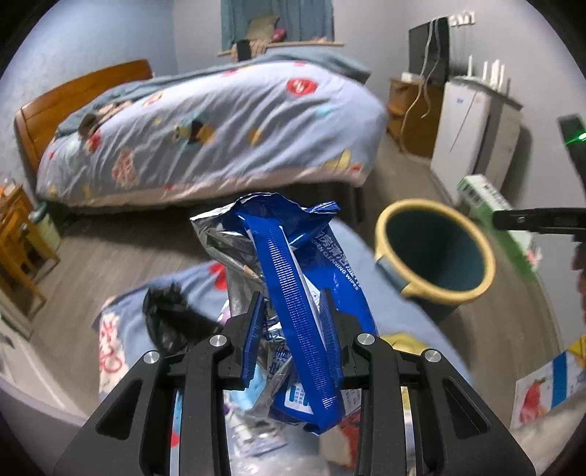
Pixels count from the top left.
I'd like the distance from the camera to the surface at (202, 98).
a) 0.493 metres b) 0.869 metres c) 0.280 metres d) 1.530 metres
a)
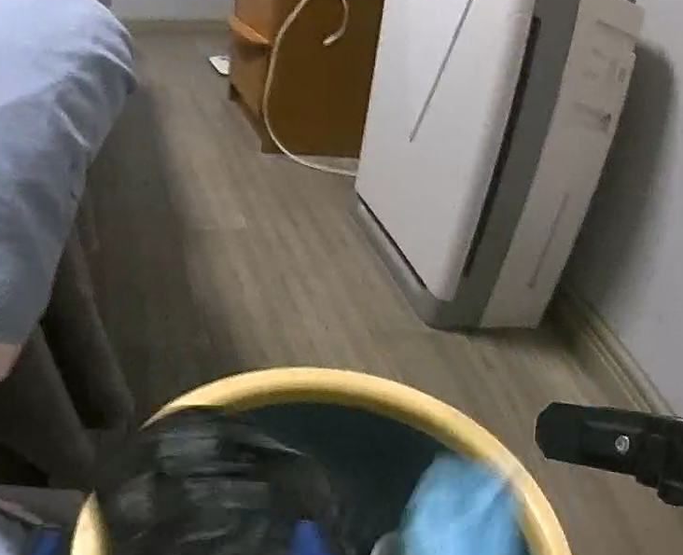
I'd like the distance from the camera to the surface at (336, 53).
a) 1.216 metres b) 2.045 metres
a)
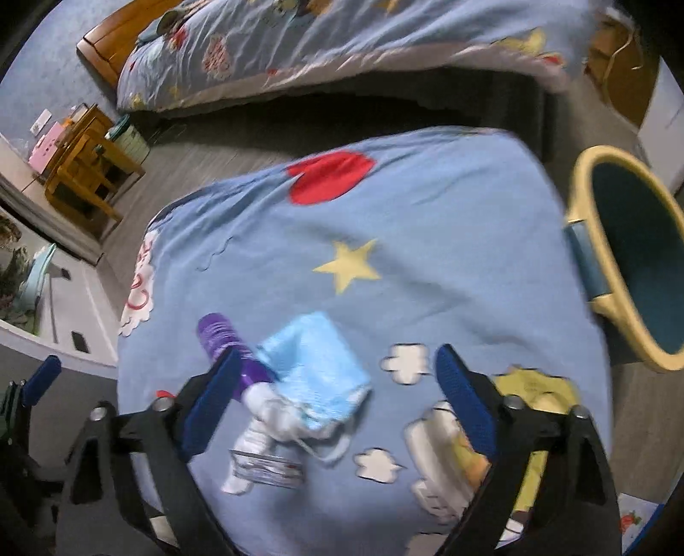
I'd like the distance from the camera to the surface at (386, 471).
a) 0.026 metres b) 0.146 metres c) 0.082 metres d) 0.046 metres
b)
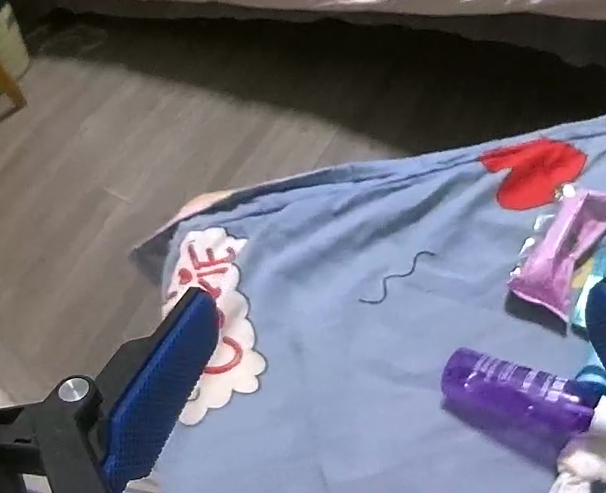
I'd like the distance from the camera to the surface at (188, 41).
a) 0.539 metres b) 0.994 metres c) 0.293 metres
b)
